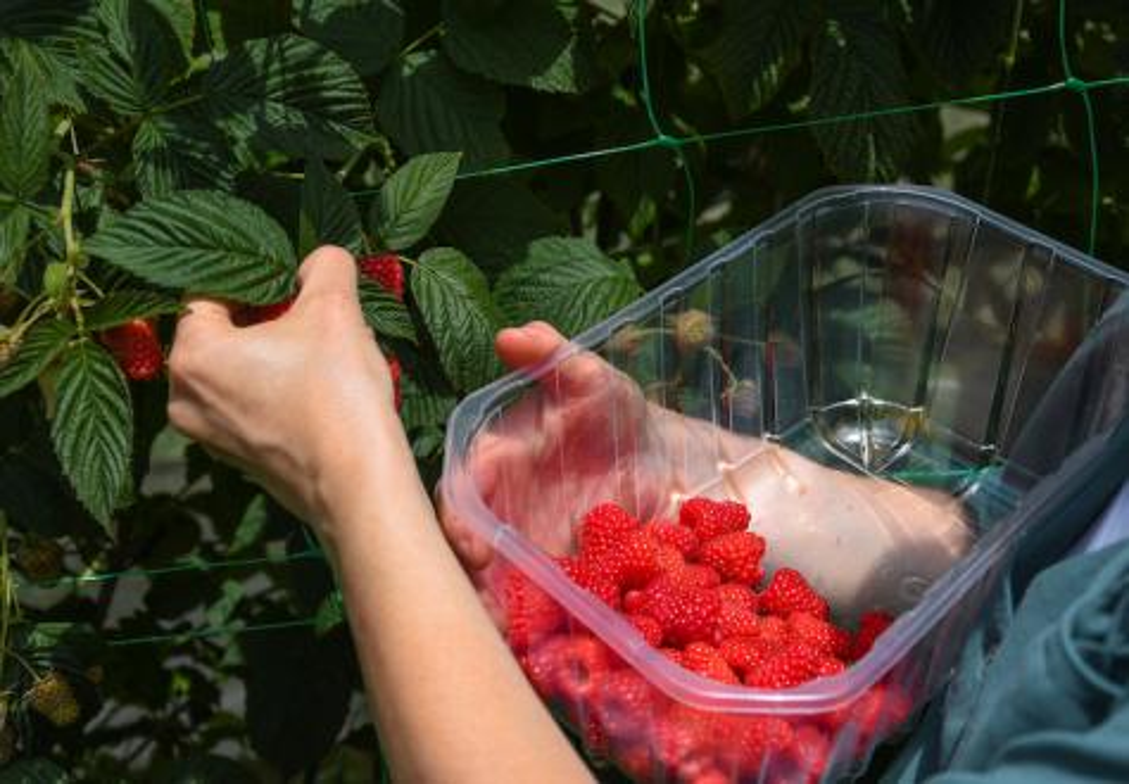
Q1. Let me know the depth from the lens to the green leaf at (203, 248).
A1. Estimated at 73.9 cm.

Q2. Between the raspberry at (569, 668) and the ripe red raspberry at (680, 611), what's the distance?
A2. approx 7.0 cm

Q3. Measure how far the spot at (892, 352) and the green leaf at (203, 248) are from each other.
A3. Somewhere around 27.8 cm.

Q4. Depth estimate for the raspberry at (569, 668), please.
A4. Looks like 70.5 cm.

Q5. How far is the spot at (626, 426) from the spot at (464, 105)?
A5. Best guess: 12.9 cm.

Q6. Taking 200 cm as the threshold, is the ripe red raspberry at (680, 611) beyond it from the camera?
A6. no

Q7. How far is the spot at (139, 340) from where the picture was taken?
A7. 75.8 cm or so.

